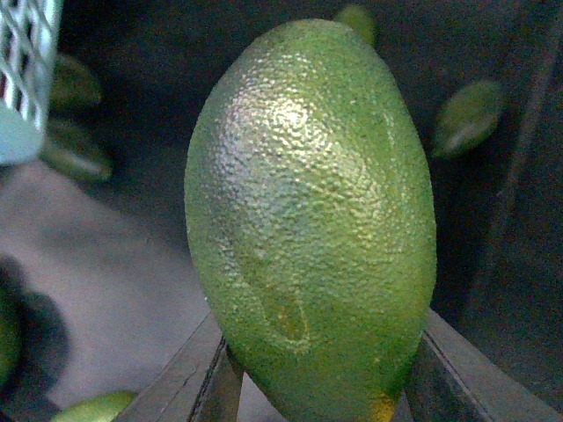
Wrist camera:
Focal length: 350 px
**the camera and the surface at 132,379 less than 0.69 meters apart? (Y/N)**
Y

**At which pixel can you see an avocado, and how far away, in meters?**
312,221, 0.060 meters

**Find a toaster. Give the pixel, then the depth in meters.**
I can't see the toaster here.

